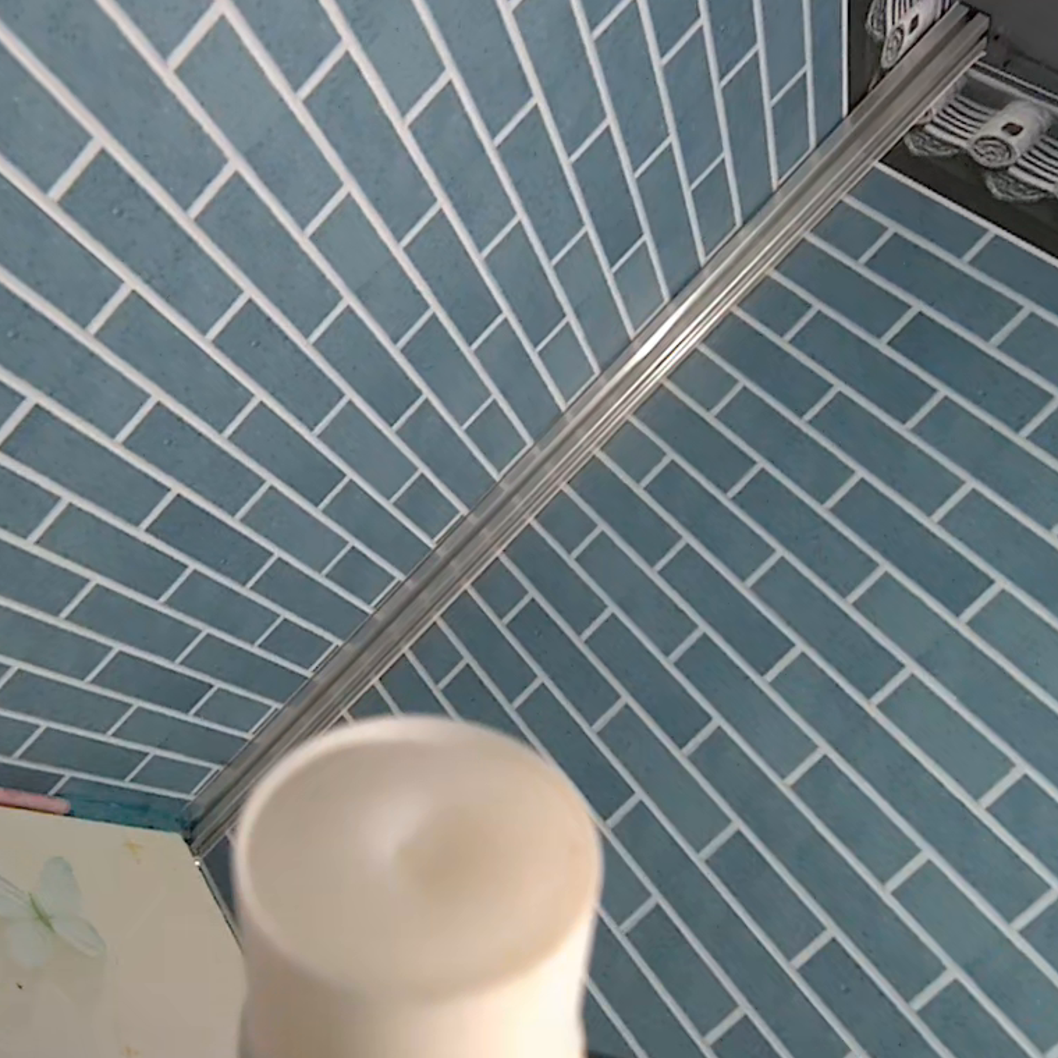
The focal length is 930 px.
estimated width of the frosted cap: 2.4 cm
